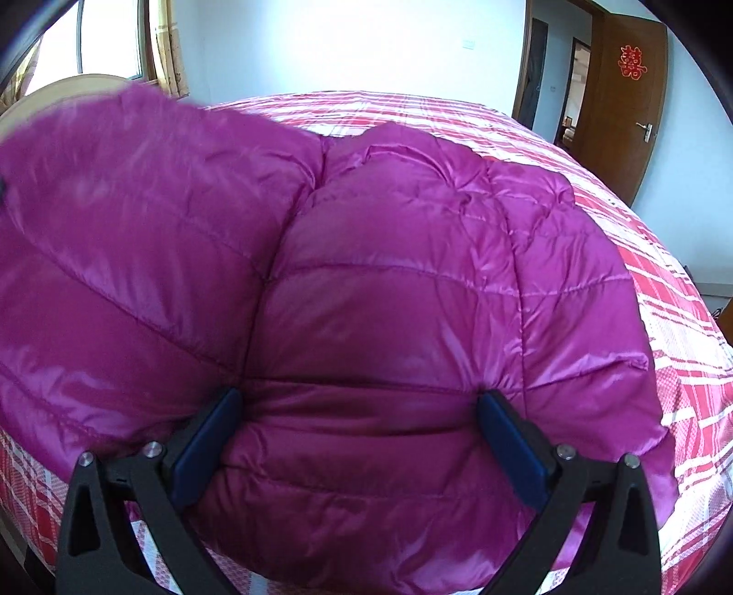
The distance from the camera to the spot at column 335, row 128 minus the distance to the spot at column 339, row 355 comes out to 11.4 inches.
The distance separating the spot at column 510, row 96 and the spot at column 335, row 128 is roughly 83.3 inches.
Judging by eye, the spot at column 569, row 375 is 4.1 inches from the camera.
As the crow flies, the spot at column 413, row 73 to the spot at column 426, row 369 is 88.2 inches.
Between the spot at column 413, row 73 and the spot at column 355, row 297, the object deeper in the scene is the spot at column 413, row 73.
